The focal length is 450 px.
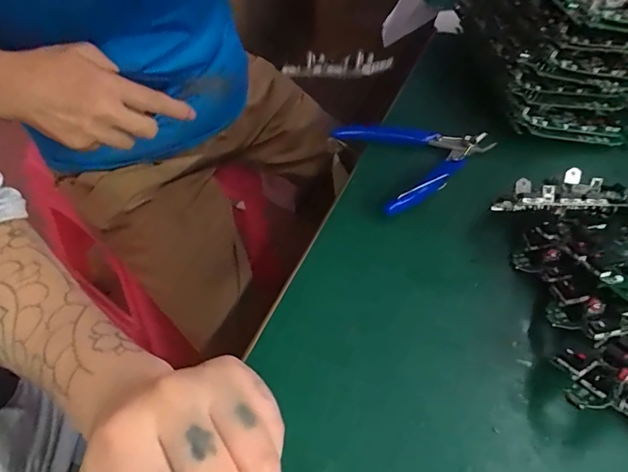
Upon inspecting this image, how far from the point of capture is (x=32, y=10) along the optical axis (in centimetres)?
36.7

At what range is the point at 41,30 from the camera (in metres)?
0.38

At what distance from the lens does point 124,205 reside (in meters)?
0.57

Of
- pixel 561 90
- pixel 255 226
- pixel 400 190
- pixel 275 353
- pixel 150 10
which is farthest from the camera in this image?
pixel 255 226

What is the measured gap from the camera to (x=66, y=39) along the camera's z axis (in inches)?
15.52

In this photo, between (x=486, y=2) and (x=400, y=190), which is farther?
(x=486, y=2)

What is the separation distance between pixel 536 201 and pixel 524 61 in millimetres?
146

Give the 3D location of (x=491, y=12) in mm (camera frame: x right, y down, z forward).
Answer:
(172, -216, 434)

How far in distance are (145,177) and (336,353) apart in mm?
414

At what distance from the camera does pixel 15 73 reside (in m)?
0.38

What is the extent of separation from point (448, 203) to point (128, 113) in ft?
0.96

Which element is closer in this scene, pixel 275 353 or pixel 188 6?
pixel 275 353

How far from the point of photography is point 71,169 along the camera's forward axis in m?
0.58

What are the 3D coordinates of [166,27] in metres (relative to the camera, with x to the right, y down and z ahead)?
(-0.150, -0.212, 0.455)

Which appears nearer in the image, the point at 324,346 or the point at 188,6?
the point at 324,346

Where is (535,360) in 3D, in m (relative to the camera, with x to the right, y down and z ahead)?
(0.125, 0.070, 0.252)

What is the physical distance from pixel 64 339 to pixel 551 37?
16.22 inches

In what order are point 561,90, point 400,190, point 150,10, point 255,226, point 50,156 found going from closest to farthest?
point 400,190 < point 561,90 < point 150,10 < point 50,156 < point 255,226

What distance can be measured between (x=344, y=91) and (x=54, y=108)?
50.7 centimetres

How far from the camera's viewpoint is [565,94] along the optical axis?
364 millimetres

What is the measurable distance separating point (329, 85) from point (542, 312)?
0.63 metres

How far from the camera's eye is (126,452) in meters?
0.16

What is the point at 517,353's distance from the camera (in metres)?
0.26
